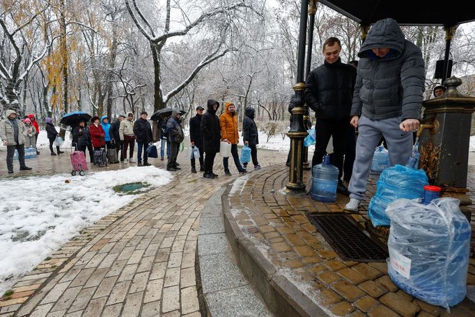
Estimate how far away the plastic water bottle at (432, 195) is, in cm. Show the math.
Edges: (427, 184), (427, 204)
Real size ≈ 13.0 cm
Apparent size = 204 − 184 = 20 px
Focal length ≈ 250 px
Distance from the camera = focal length × real size ÷ apparent size = 250 × 13.0 ÷ 20 = 162.5 cm
